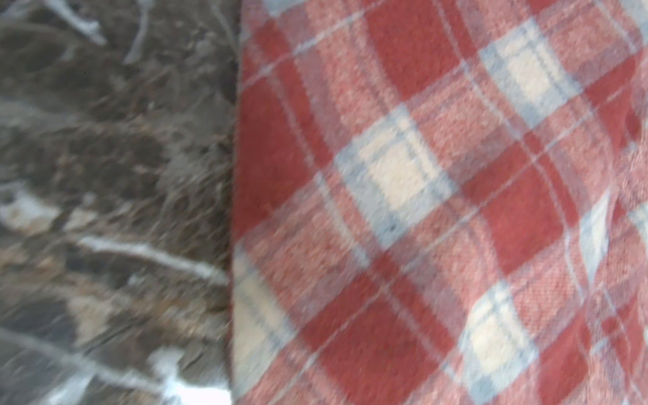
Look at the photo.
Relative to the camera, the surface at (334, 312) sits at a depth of 0.137 m.
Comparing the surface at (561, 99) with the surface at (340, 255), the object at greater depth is the surface at (561, 99).
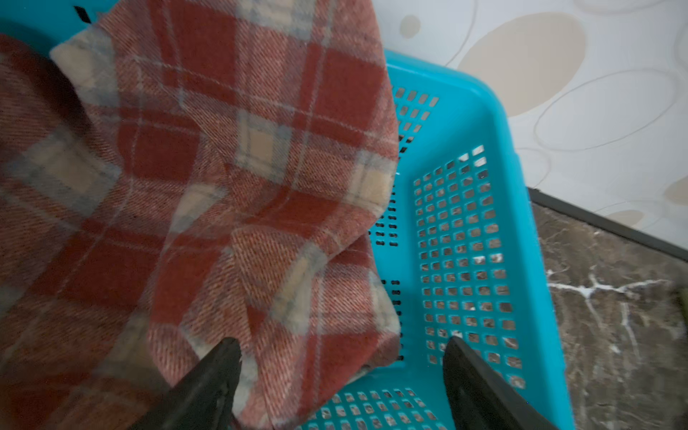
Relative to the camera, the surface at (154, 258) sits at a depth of 0.179 m.
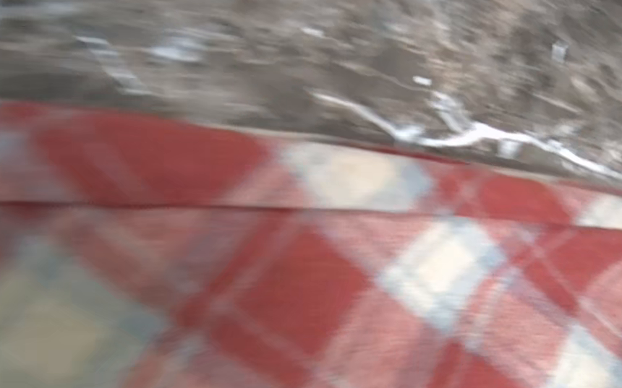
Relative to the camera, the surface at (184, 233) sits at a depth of 0.175 m.
